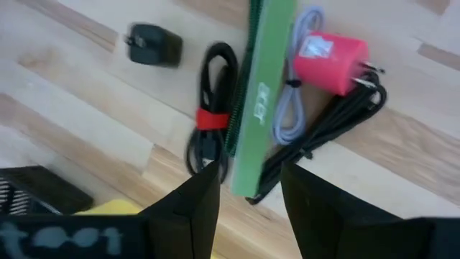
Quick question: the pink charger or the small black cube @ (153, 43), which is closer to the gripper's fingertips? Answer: The pink charger
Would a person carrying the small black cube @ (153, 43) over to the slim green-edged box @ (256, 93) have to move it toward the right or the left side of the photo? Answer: Right
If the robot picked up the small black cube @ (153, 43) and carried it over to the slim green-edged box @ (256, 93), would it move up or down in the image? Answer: Down
